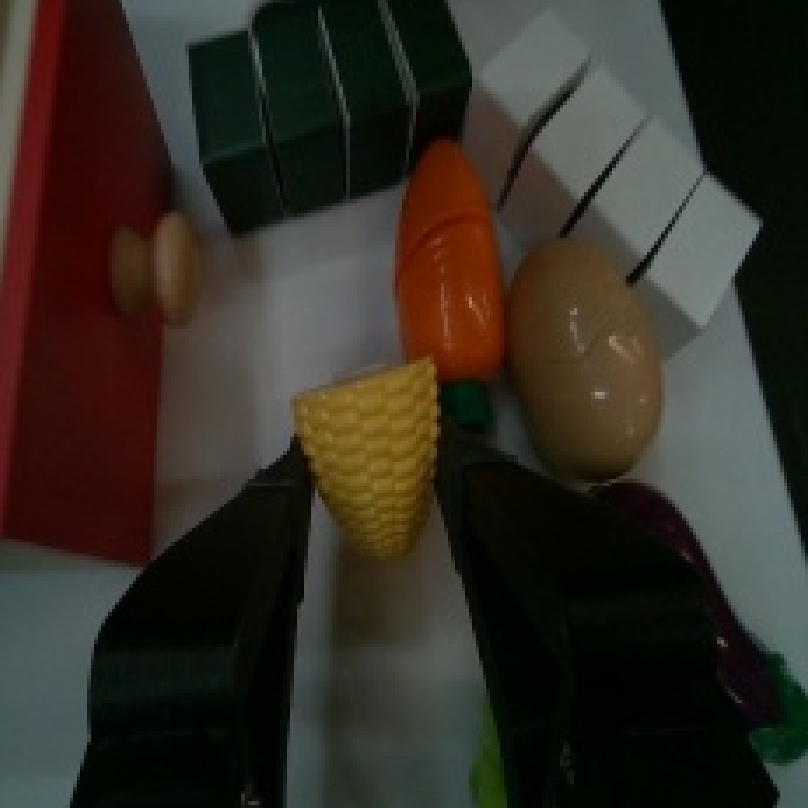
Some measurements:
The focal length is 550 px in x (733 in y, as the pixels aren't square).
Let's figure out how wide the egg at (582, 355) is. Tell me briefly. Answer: Approximately 3.8 centimetres.
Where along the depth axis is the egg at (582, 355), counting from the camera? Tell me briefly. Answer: Maybe 14.8 centimetres.
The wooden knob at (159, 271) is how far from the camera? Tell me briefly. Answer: Somewhere near 13.5 centimetres.
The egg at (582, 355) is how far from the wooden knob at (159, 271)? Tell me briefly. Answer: Somewhere around 11.2 centimetres.
